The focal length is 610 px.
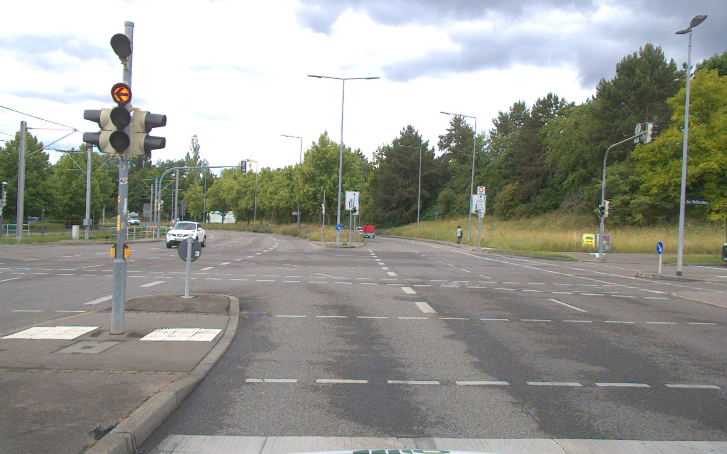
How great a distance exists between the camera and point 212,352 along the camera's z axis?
7116mm

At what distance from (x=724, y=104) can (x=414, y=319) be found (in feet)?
156

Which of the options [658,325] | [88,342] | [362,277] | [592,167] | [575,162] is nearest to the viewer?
[88,342]

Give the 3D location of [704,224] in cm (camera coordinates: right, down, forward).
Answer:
(2572, 10, 4693)

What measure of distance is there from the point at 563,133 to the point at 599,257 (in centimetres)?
2985

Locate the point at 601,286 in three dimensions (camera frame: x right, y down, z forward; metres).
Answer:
(6.29, 1.63, 16.58)

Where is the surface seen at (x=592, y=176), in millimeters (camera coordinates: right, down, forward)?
(22937, -4610, 63030)

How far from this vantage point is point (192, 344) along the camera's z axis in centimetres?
747

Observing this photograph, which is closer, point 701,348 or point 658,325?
point 701,348

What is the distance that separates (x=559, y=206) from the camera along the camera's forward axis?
65.5 m

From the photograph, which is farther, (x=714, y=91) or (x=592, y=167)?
(x=592, y=167)

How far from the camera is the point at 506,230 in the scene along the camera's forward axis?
58474mm

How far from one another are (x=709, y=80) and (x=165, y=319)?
5175 centimetres

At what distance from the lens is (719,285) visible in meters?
17.8

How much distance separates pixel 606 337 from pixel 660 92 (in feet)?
163

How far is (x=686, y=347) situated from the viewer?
807 cm

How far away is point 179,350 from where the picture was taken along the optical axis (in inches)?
279

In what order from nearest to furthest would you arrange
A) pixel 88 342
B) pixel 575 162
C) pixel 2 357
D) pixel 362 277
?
pixel 2 357
pixel 88 342
pixel 362 277
pixel 575 162

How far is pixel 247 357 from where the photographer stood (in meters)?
7.06

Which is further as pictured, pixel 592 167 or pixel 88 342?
pixel 592 167

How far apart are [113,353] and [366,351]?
2942mm

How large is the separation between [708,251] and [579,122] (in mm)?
28620

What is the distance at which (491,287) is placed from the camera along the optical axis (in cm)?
1540
